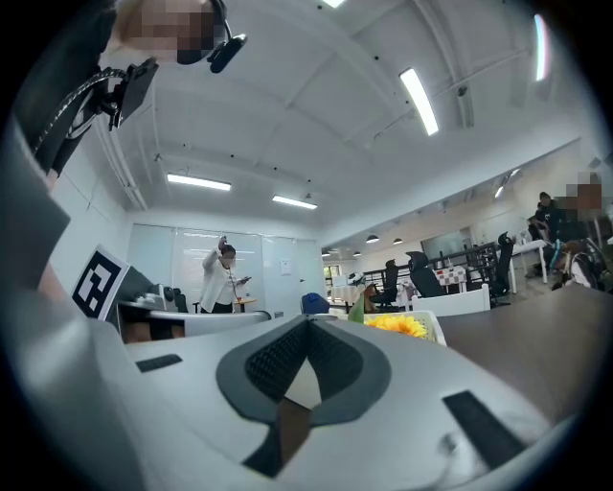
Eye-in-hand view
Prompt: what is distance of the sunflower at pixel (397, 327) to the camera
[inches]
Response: 8.1

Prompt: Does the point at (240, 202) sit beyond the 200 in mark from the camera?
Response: No

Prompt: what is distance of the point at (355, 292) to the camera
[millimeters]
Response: 2798

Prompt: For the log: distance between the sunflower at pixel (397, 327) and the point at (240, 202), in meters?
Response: 4.480

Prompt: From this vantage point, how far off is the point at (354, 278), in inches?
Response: 116.8

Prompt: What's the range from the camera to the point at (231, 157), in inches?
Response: 110.1

